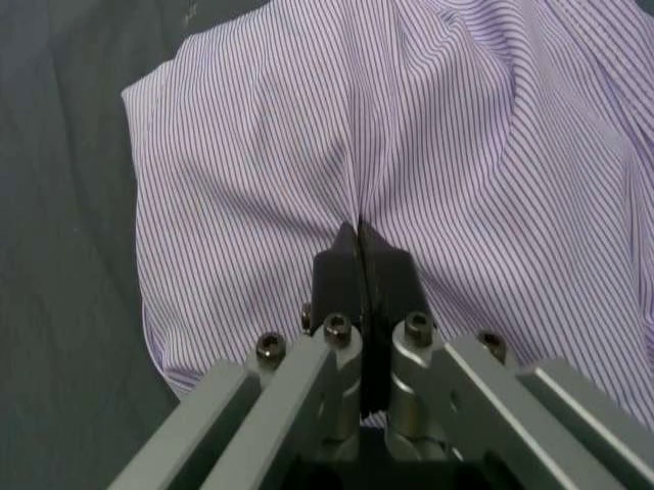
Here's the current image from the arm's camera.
Looking through the camera, the spot at pixel 19,291 is about 18.6 centimetres away.
A straight line from the spot at pixel 79,202 to the shirt at 430,153 would be 21.4 centimetres long.
Compared with the spot at pixel 69,335, the spot at pixel 79,202 is farther from the lens by 3.4 centimetres.
Looking at the spot at pixel 316,68 and the spot at pixel 80,140, the one further back is the spot at pixel 80,140.
The depth at the shirt at 430,153 is 14.6 centimetres.
In camera coordinates, the spot at pixel 108,362 has a depth of 17.2 centimetres.
